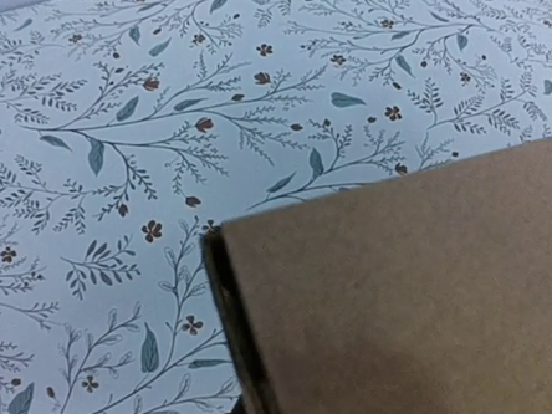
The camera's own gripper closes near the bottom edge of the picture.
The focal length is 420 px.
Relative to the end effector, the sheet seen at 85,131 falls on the left.
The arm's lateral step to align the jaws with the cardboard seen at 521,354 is 36 millimetres to the right.
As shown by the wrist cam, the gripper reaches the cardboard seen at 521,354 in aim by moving up.
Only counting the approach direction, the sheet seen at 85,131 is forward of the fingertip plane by 276 millimetres.
